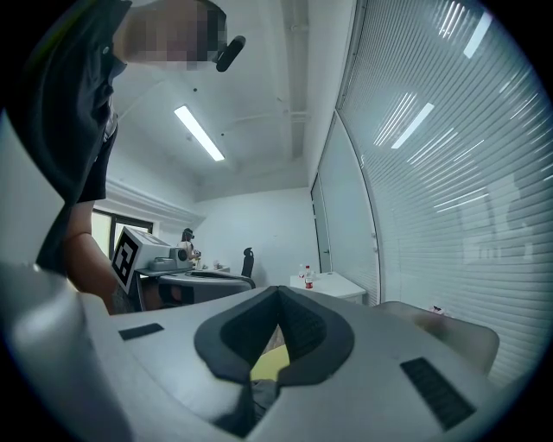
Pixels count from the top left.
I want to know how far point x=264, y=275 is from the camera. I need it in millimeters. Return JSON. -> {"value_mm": 2741}
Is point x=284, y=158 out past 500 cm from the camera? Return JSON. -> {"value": false}
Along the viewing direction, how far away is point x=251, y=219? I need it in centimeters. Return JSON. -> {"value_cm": 303.0}
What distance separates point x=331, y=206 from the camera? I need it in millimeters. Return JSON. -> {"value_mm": 1635}
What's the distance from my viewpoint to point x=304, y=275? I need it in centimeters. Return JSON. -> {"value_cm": 111.1}
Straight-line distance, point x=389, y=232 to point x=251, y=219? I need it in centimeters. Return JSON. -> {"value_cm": 271.6}
